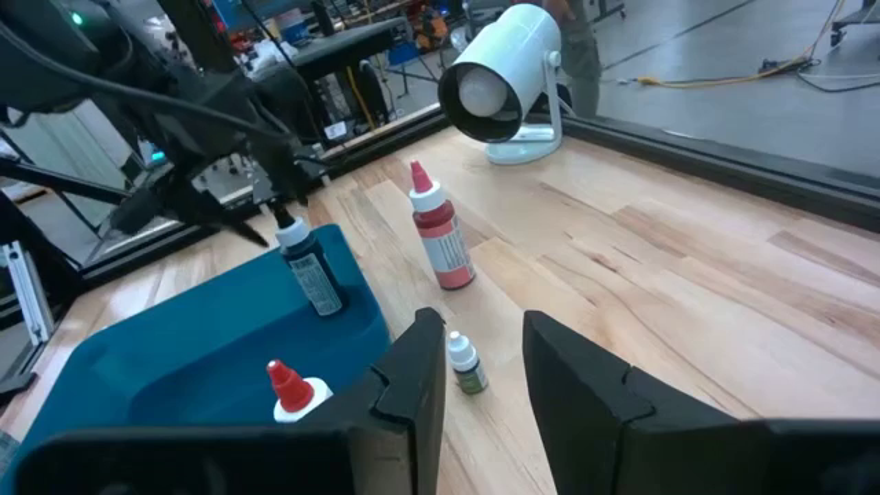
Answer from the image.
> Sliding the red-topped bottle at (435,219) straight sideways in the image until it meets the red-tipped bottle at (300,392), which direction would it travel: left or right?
left
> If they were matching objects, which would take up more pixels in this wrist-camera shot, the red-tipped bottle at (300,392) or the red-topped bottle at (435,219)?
the red-tipped bottle
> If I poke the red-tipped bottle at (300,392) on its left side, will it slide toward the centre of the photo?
yes
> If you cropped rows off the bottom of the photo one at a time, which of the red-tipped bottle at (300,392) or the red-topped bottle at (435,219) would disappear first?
the red-tipped bottle
